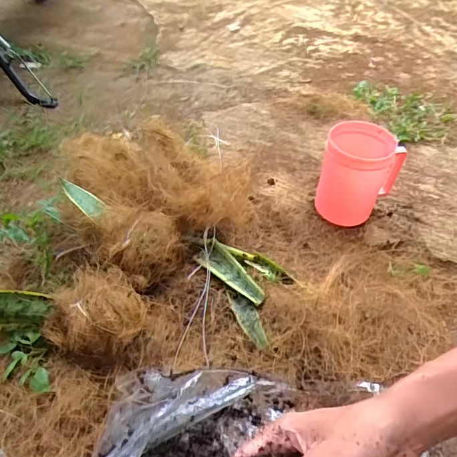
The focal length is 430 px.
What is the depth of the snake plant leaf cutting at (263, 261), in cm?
62.5
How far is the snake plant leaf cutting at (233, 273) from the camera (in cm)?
60.5
